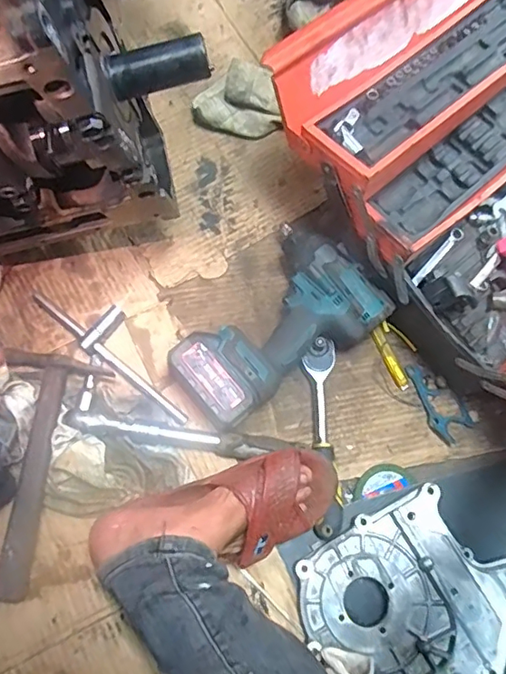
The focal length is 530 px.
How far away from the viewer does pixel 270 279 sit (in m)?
0.715

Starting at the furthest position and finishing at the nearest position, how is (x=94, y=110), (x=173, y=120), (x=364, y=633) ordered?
(x=173, y=120) → (x=364, y=633) → (x=94, y=110)

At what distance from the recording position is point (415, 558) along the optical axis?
1.979 feet

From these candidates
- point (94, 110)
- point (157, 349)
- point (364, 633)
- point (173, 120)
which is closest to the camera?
point (94, 110)

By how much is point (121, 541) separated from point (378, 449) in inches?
13.03

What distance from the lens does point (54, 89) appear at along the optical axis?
13.29 inches

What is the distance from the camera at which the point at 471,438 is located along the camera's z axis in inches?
27.10

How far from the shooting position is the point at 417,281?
0.710 meters

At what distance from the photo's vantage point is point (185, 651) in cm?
44.5

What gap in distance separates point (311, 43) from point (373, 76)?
9.1 cm

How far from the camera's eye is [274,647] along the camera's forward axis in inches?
17.71

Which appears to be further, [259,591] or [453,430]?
[453,430]

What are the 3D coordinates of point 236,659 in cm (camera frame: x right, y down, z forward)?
(-1.4, 26.6, 43.6)

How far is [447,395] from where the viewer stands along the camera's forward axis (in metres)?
0.708

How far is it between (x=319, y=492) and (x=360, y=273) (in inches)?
10.72

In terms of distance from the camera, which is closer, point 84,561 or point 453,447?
point 84,561

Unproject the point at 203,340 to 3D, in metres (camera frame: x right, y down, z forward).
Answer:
(-0.057, 0.004, 0.605)

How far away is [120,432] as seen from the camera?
61.8 cm

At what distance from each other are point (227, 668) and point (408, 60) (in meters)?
0.659

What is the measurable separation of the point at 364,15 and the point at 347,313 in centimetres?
33.6

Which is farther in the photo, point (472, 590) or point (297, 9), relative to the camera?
point (297, 9)

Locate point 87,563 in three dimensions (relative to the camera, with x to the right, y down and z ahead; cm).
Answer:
(-18.6, 25.5, 59.3)

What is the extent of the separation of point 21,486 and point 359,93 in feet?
1.890
